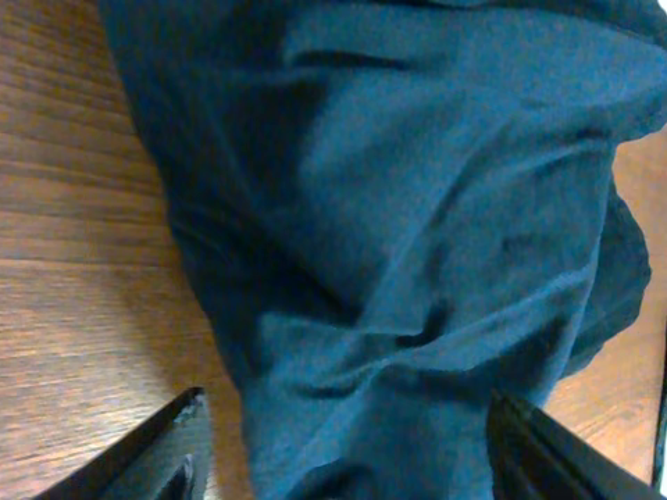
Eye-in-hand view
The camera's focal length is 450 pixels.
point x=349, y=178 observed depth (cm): 12.8
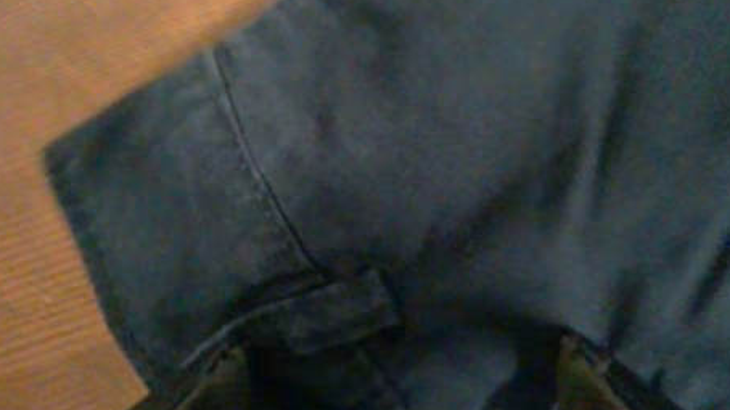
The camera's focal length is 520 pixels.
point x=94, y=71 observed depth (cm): 14.8
